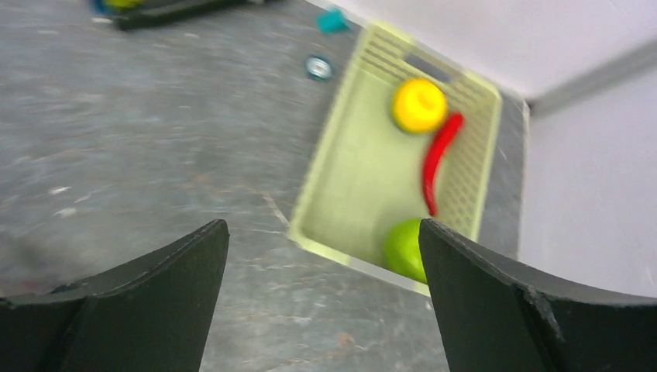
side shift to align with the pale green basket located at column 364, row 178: 5.2 centimeters to the right.
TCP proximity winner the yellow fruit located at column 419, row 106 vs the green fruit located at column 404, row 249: The green fruit.
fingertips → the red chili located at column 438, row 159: 36.2 centimeters.
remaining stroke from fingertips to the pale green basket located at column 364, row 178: 21.3 centimeters.
